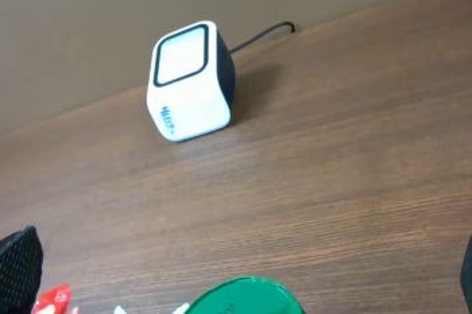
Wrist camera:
Operator: depth check: moving the package at [50, 305] to the green lid at [248, 309], does it go closer to the camera or farther from it?
Robot: closer
Operator: The package at [50, 305] is where the green lid at [248, 309] has to end up. Which way does it move, left or right?
Robot: left
